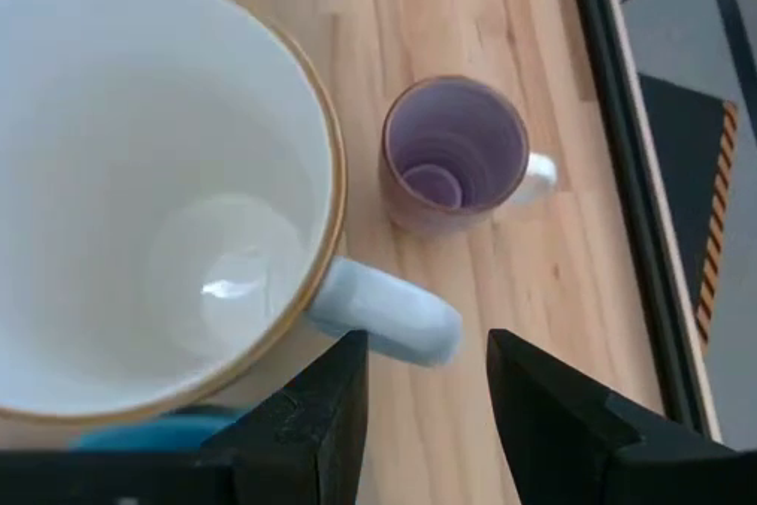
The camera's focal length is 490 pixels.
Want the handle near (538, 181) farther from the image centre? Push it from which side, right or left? Left.
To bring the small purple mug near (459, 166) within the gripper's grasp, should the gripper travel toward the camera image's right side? Yes.
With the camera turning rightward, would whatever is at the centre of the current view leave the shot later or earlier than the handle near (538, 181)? Earlier.
